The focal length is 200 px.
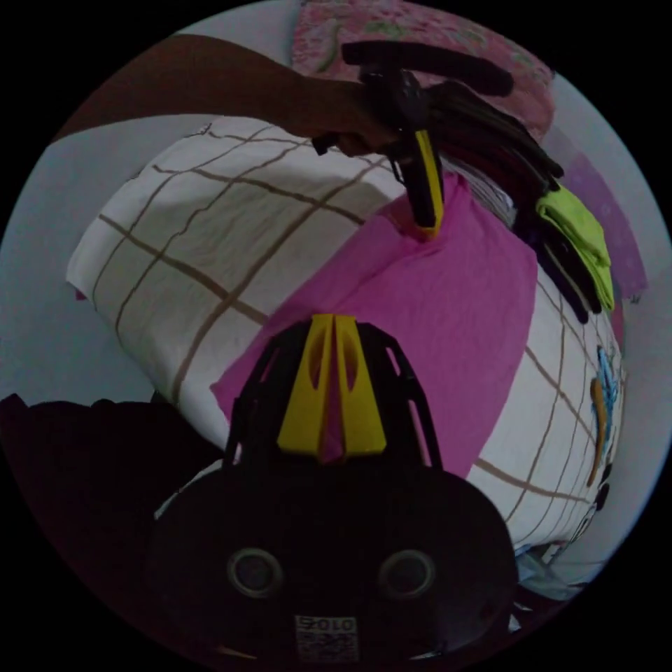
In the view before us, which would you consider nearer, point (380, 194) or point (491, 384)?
point (491, 384)

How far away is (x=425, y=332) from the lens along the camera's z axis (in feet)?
0.855

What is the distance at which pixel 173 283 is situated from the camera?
0.871 ft

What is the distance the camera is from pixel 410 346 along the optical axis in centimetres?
25.5

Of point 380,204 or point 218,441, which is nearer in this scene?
point 218,441

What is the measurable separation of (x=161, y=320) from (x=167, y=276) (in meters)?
0.088

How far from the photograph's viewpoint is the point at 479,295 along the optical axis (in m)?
0.283

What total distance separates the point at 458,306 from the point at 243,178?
528 mm

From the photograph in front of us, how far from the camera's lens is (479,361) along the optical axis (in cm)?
26.4

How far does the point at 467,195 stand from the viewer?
315 mm

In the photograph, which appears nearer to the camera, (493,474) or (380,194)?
(493,474)

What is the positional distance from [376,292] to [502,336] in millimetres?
242

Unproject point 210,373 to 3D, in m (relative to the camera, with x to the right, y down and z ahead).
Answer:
(-0.180, 0.041, 0.244)

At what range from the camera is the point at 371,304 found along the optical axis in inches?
10.16

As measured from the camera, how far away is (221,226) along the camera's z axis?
0.298 m

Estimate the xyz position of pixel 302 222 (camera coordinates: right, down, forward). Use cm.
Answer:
(-6.3, -21.7, 30.9)

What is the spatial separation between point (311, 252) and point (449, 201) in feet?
1.016

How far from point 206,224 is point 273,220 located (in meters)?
0.143

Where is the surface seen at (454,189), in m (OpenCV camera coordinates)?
(0.260, -0.345, 0.312)

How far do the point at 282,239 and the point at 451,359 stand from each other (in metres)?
0.328

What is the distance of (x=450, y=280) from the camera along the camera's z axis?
28.1 centimetres
